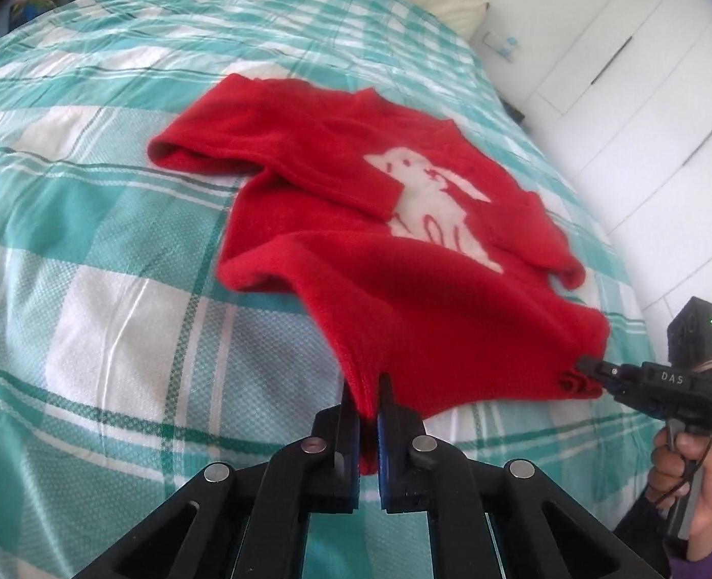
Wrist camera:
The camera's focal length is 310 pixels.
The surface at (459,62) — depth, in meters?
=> I'd say 1.010 m.
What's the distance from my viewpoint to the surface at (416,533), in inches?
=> I'd estimate 5.0 in.
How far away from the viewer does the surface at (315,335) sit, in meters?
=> Close to 0.178 m.
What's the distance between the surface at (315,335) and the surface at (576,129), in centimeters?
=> Roughly 184.1 cm.
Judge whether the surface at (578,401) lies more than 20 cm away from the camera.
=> Yes
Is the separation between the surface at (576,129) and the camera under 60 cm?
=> No
